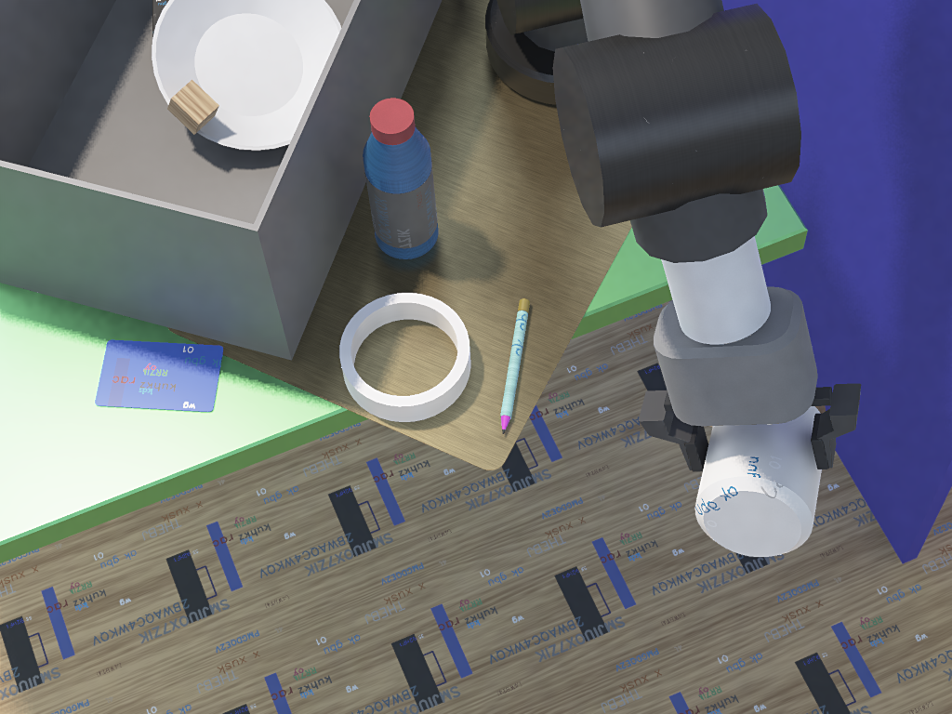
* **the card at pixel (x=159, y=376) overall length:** 0.09 m
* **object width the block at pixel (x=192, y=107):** 0.03 m
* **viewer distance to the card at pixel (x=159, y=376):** 1.25 m
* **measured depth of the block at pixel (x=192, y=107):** 1.29 m
